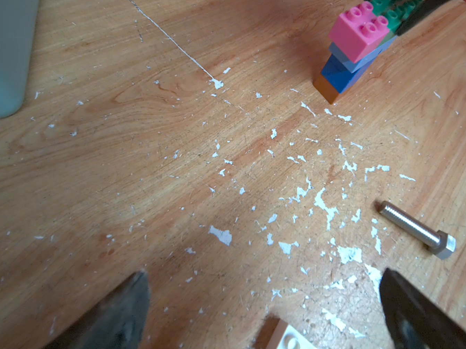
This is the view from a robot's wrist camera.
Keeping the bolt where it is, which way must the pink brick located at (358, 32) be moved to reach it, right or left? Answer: right
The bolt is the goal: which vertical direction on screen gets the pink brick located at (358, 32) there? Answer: down
